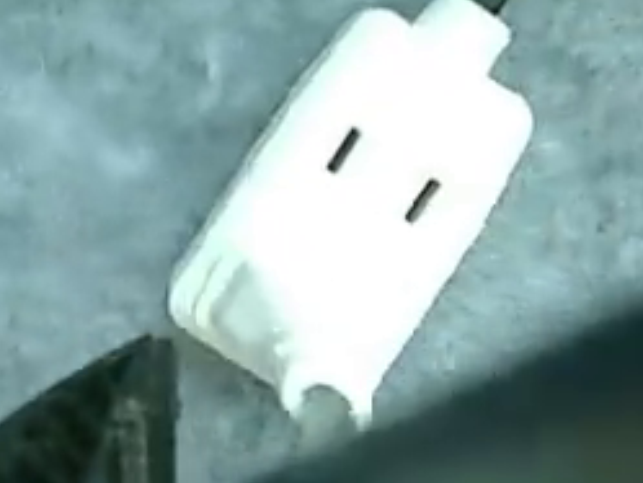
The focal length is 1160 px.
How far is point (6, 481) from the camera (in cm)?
10.2
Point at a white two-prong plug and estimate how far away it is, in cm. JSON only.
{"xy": [360, 200], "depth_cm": 15.5}
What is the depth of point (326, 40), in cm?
17.0
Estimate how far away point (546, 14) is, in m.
0.17
